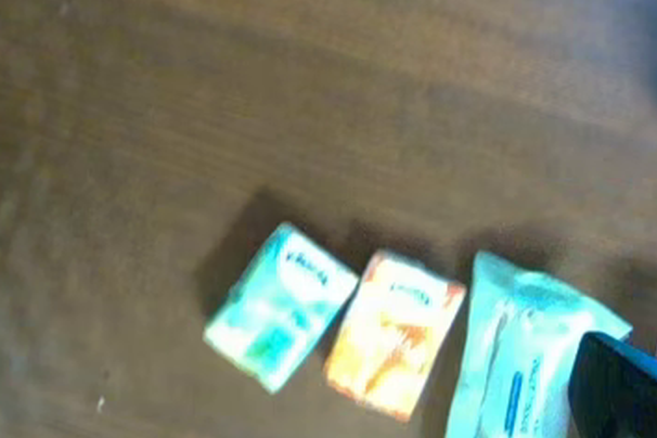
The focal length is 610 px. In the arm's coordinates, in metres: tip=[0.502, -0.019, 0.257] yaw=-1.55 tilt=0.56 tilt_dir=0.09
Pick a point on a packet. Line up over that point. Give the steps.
Packet: pixel (407, 303)
Where the gripper would land: (295, 261)
Error right in the image ≈ 0.062 m
Error up in the image ≈ -0.022 m
Image right, in the arm's axes = (cos(yaw), sin(yaw)) = (cos(-1.55), sin(-1.55)) = (0.021, -1.000)
Image up, in the arm's axes = (-sin(yaw), cos(yaw)) = (1.000, 0.021)
Move = error right × image right + error up × image up = 0.062 × (0.021, -1.000) + (-0.022) × (1.000, 0.021) = (-0.021, -0.062) m
New position = tip + move = (0.502, -0.019) + (-0.021, -0.062) = (0.481, -0.081) m
Distance to move = √((-0.021)² + (-0.062)²) = 0.065 m
Lined up before the move (within 0.02 m)? 0.065 ≥ 0.02, so no
